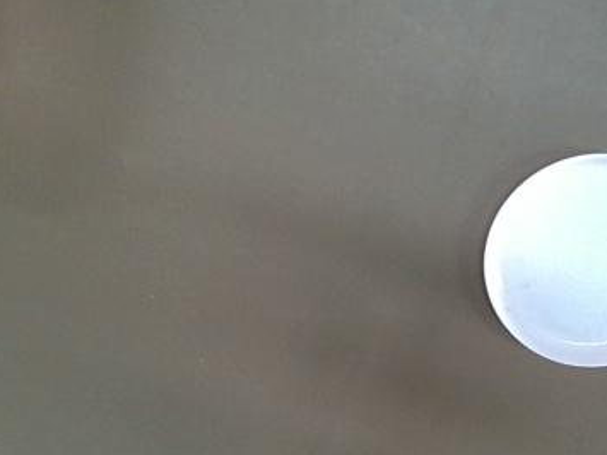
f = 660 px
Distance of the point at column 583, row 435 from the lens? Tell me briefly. Estimated at 58.2 cm.
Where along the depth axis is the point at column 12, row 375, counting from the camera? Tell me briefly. Somewhere near 71.1 cm.
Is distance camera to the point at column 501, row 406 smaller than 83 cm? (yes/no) Yes
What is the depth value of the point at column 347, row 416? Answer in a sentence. The point at column 347, row 416 sits about 63.3 cm away.
